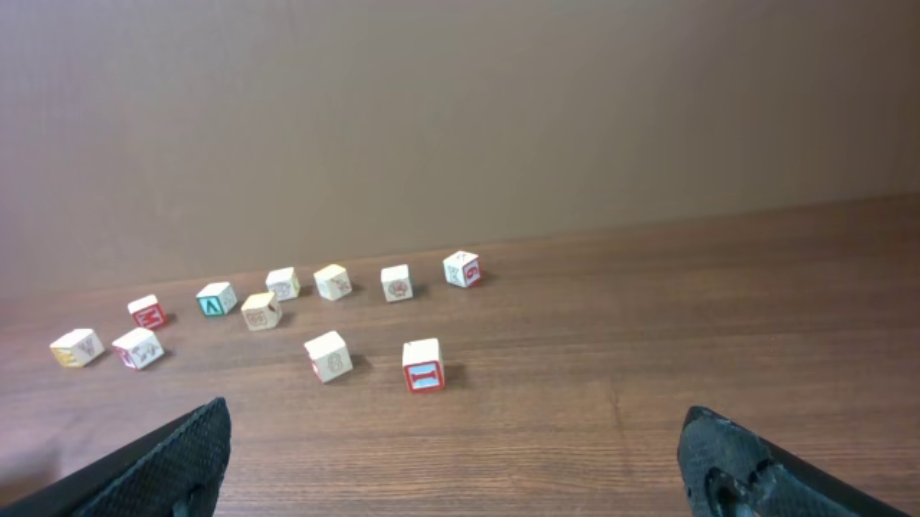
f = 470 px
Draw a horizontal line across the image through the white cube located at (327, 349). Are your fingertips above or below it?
below
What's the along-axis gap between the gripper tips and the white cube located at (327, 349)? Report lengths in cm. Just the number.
26.7
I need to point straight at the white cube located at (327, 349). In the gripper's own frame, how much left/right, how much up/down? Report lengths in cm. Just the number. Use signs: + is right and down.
-11.5, 17.3
